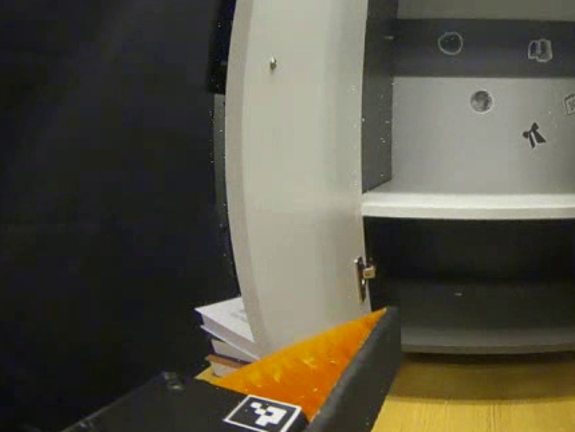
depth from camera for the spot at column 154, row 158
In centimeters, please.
99.6 centimeters or so.
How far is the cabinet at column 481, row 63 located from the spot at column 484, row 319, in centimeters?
The distance is about 46.9 centimeters.
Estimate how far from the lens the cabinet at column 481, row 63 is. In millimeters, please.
That's 611 millimeters.
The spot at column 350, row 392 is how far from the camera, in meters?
Close to 0.116 meters.
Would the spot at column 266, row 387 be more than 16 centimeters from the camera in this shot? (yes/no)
No
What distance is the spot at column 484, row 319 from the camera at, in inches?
Close to 21.3 inches.
